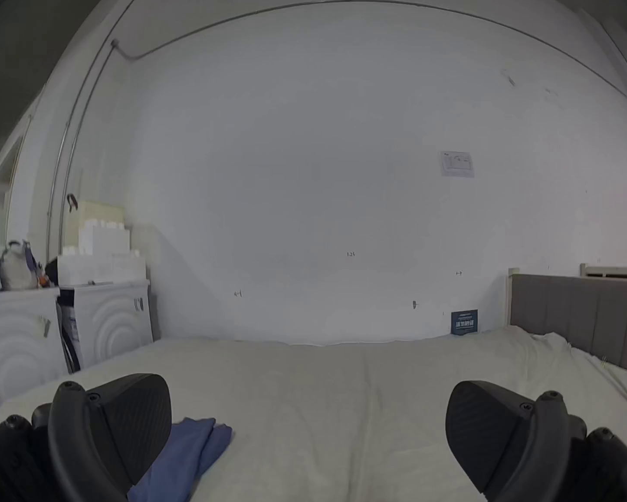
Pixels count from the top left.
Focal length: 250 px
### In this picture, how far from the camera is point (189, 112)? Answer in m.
1.474 metres

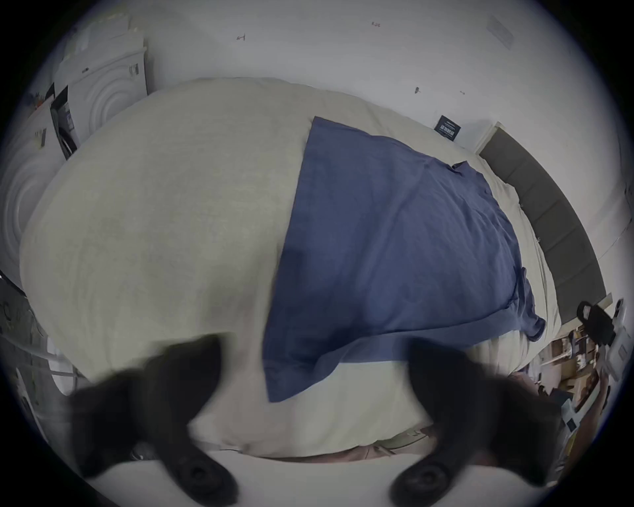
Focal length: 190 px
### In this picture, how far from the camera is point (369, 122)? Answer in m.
0.461 metres

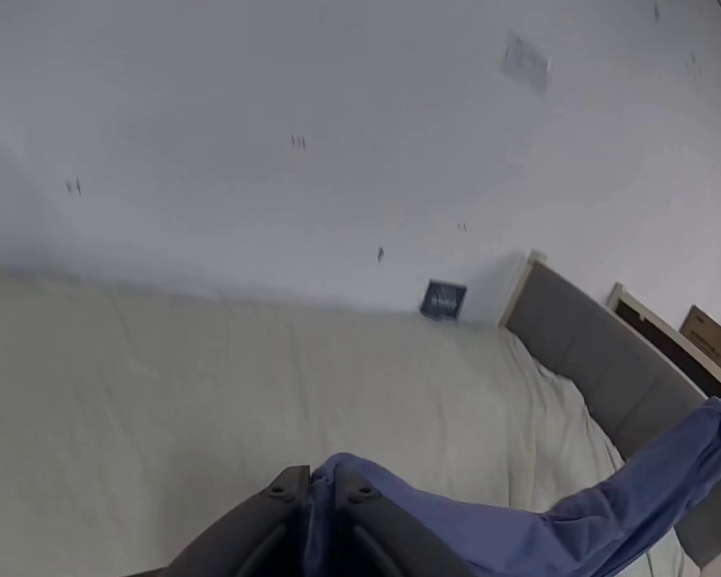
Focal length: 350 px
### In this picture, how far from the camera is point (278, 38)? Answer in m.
0.778 metres

